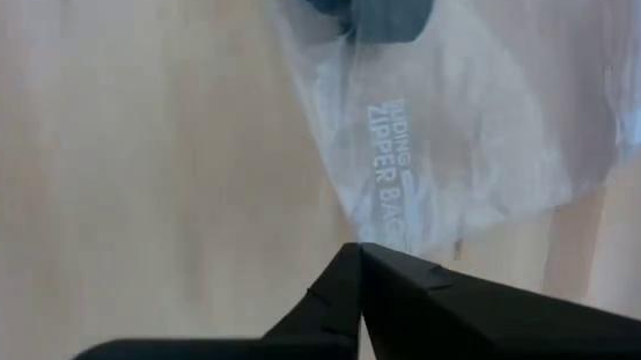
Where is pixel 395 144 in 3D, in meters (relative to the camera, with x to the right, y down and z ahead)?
(0.027, -0.013, 0.139)

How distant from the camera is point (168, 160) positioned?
0.118 metres

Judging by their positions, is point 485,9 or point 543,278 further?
point 543,278

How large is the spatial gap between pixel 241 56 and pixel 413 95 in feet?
0.204

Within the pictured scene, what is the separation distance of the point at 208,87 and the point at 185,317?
0.079 m

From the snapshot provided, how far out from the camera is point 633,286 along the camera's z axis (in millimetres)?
194

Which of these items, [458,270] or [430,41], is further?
[458,270]

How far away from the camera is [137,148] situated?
11.5 cm

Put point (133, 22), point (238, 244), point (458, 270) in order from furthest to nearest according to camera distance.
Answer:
point (458, 270) → point (238, 244) → point (133, 22)

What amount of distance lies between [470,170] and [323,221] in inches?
2.50

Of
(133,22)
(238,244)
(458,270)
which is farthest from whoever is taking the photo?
(458,270)

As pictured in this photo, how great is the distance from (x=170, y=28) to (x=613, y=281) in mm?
231

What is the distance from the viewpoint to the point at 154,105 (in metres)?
0.114

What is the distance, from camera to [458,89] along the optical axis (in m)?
0.142

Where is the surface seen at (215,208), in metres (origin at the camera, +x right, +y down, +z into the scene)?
(-0.035, 0.010, 0.125)

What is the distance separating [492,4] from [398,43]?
1.61 inches

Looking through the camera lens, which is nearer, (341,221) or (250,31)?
(250,31)

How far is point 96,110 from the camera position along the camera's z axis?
110 millimetres

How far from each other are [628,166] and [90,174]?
0.735ft

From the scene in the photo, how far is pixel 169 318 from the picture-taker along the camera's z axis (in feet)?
0.418

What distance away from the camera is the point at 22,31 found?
101mm

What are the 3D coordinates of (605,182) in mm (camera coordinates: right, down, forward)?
(133, 1, 173)

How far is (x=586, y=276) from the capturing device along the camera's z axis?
0.598ft
